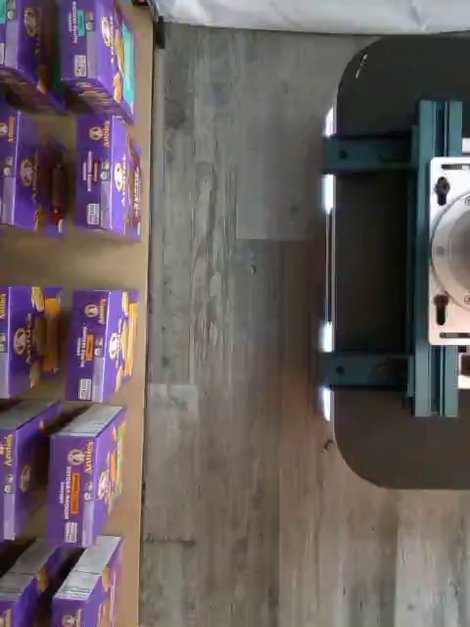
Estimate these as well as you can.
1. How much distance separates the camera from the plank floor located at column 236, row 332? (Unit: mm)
Approx. 1007 millimeters
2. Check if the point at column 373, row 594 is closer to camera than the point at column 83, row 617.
No
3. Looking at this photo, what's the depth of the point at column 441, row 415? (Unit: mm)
Approx. 610 millimeters
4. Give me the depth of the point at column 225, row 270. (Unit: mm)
Approx. 1003 millimeters
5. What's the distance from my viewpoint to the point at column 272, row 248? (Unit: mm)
Approx. 1002 millimeters
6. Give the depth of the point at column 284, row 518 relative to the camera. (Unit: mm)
Approx. 1016 millimeters
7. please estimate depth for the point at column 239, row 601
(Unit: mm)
Approx. 1020 millimeters
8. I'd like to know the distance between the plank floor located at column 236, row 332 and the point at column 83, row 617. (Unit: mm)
Approx. 472 millimeters
